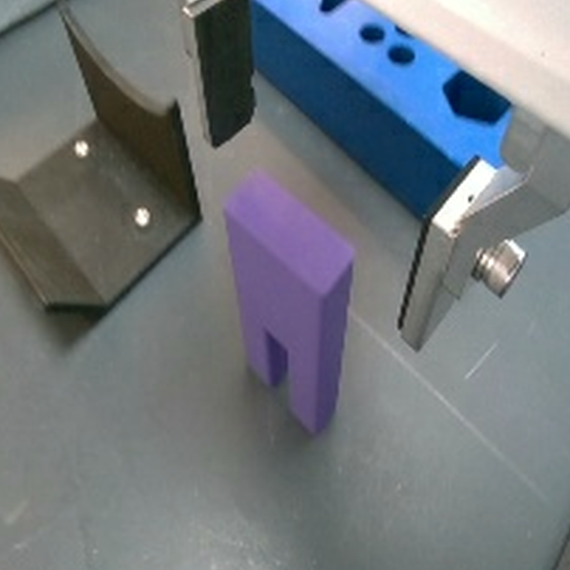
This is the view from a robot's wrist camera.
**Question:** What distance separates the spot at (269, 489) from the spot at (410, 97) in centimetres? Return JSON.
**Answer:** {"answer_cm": 19.7}

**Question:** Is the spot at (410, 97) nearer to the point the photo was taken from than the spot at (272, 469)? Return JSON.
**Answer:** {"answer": false}

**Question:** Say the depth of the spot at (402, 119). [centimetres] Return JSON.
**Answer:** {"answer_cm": 27.2}

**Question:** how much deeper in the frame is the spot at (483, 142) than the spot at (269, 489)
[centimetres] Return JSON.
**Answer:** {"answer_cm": 3.4}

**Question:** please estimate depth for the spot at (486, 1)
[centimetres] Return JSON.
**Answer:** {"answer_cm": 7.0}

